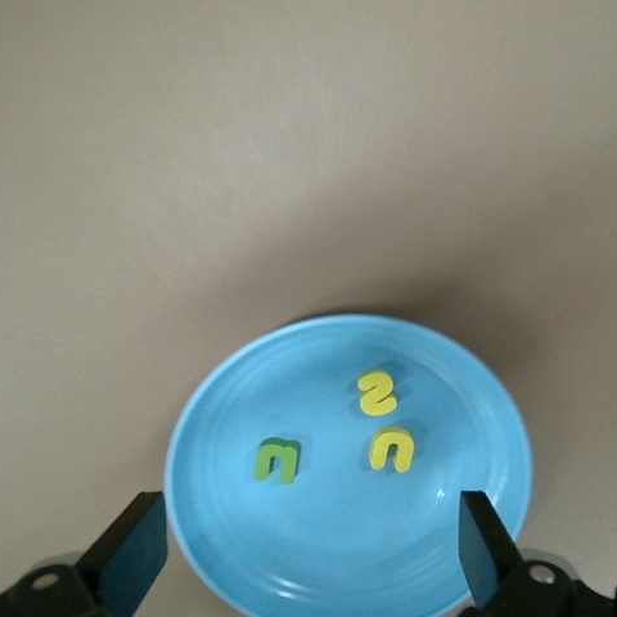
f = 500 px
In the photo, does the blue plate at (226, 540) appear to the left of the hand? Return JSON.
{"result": true}
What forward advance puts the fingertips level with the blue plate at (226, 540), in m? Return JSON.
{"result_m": 0.117}
